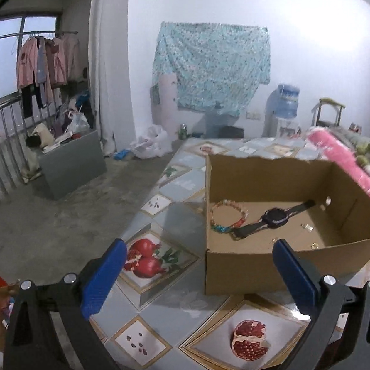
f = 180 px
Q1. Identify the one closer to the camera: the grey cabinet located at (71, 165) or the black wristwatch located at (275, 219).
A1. the black wristwatch

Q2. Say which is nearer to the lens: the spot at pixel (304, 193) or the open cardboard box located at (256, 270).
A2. the open cardboard box located at (256, 270)

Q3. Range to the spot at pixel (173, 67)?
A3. about 1.78 metres

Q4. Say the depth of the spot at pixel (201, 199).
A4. about 0.40 metres

